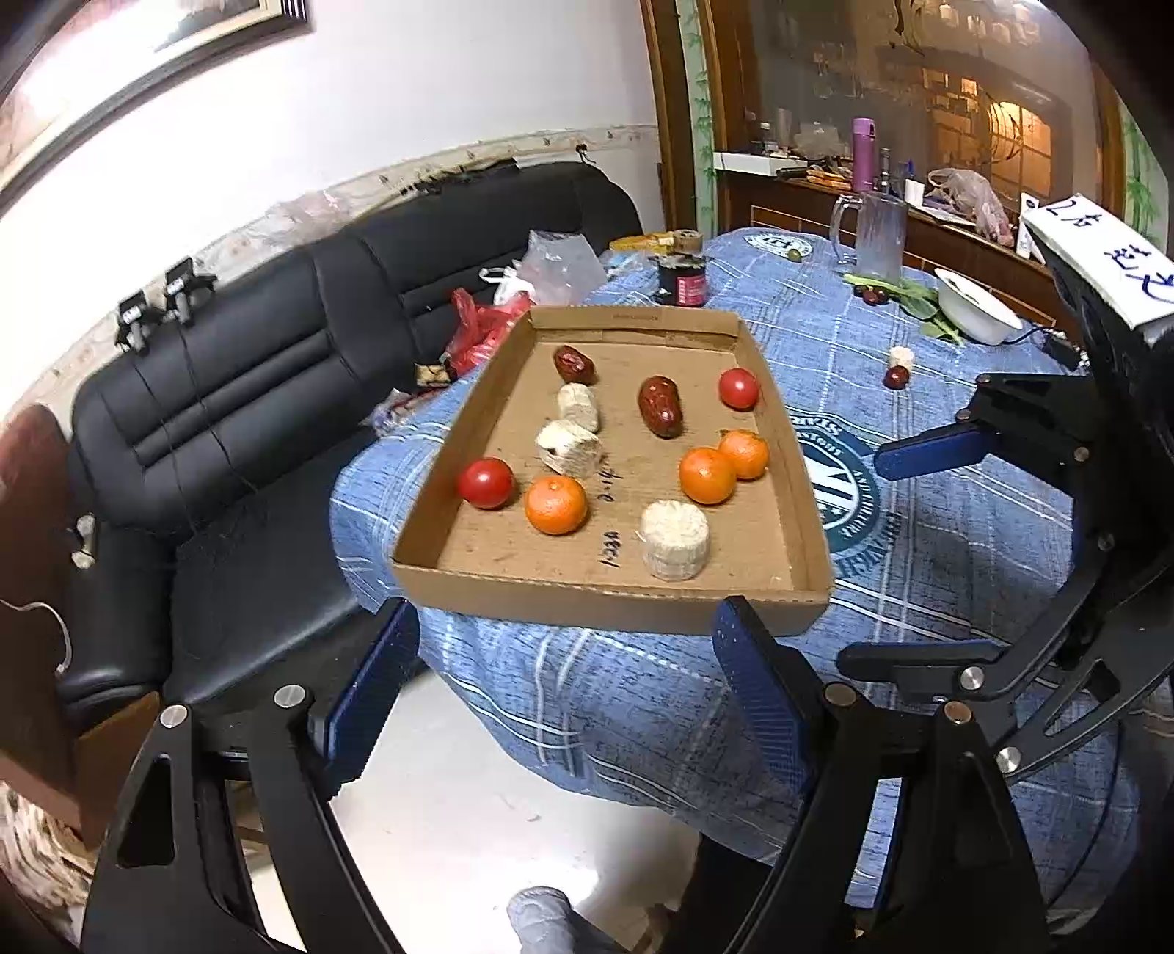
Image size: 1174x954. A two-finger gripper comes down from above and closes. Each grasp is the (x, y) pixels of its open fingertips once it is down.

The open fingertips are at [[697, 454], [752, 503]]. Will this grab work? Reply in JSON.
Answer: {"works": true}

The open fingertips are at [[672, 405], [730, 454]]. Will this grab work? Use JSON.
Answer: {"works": false, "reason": "finger_hits_object"}

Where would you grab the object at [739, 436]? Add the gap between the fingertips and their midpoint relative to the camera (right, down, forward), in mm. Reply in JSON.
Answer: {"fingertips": [[664, 459], [757, 503]], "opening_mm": 64, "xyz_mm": [86, 0, 261]}

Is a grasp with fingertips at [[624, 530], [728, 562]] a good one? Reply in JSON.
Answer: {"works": true}

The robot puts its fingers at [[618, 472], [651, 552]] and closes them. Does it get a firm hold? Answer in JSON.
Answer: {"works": false, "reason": "finger_hits_object"}

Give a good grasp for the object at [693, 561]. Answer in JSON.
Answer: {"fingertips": [[618, 546], [726, 562]]}

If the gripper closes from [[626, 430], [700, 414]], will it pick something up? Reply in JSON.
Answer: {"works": true}

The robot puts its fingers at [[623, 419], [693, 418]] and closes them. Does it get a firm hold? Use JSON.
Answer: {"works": true}

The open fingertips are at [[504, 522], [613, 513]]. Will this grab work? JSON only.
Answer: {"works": true}

